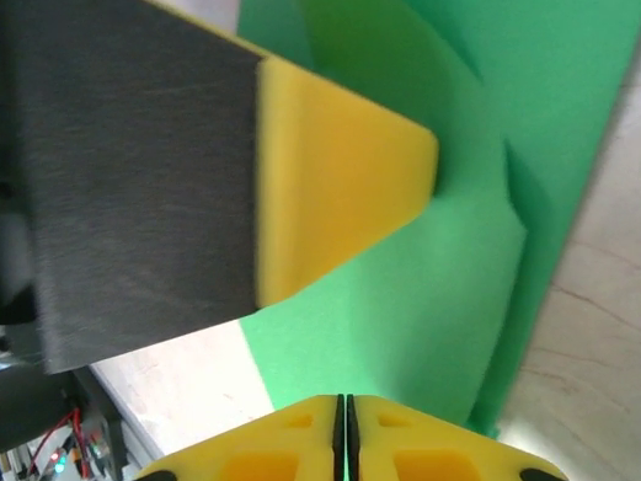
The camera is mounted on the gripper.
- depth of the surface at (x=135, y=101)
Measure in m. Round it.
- 0.06 m or so.
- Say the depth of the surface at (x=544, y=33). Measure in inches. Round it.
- 3 in.
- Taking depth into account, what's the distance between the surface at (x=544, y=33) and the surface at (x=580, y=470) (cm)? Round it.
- They're about 7 cm apart.
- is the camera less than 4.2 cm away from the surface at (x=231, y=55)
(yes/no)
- no
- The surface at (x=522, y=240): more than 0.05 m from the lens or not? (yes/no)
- yes
